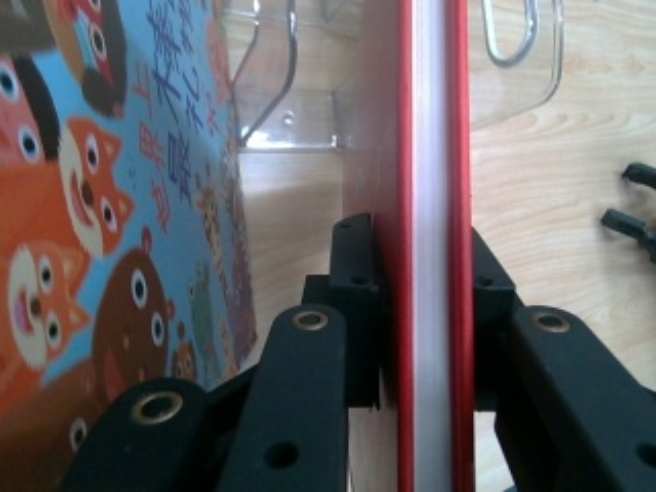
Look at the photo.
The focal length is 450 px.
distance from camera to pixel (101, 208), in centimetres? 10.6 cm
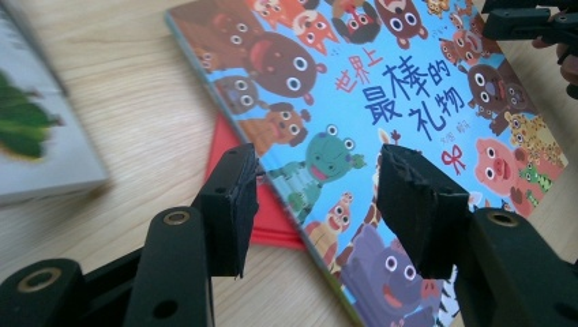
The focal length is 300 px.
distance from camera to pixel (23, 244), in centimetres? 13.7 cm
